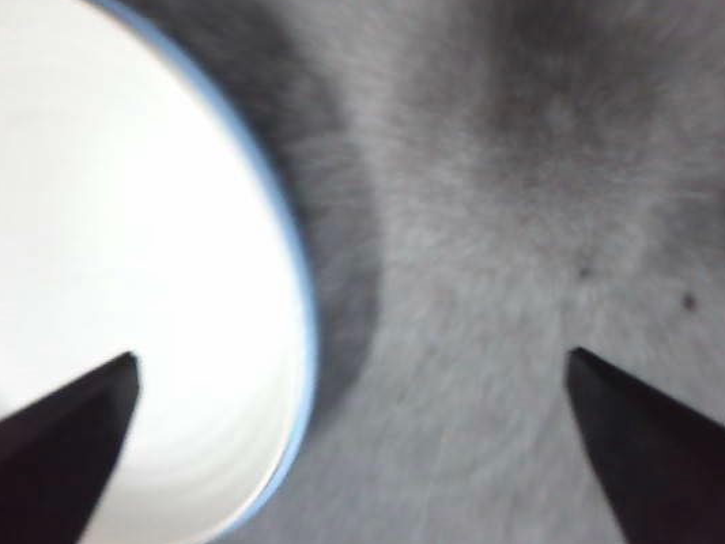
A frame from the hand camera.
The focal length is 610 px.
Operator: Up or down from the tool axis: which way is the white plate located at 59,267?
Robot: Down
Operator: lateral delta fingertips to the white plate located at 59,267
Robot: 112 mm left
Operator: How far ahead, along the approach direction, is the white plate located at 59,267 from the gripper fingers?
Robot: About 107 mm
